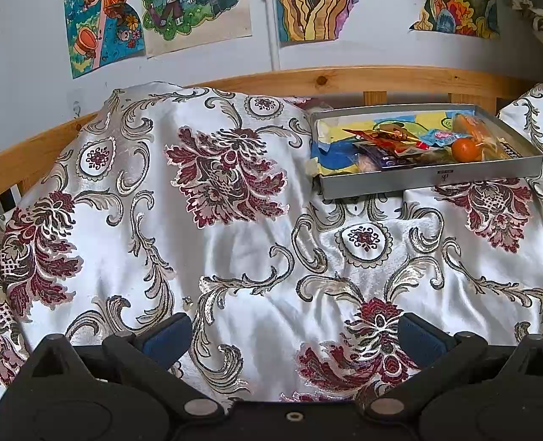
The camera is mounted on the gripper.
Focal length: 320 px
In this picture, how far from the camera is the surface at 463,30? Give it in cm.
Along the camera's viewing axis, the surface at 463,30 is 53.5 cm out.

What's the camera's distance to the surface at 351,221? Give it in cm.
Looking through the camera, the surface at 351,221 is about 40.6 cm away.

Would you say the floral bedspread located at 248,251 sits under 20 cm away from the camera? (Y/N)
N.

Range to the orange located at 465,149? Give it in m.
In this image, the depth of the orange located at 465,149 is roughly 0.352 m.

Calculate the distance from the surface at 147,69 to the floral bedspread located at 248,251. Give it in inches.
The real-world distance between the surface at 147,69 and the floral bedspread located at 248,251 is approximately 23.6 in.

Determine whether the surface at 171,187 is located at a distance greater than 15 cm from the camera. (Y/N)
Y.

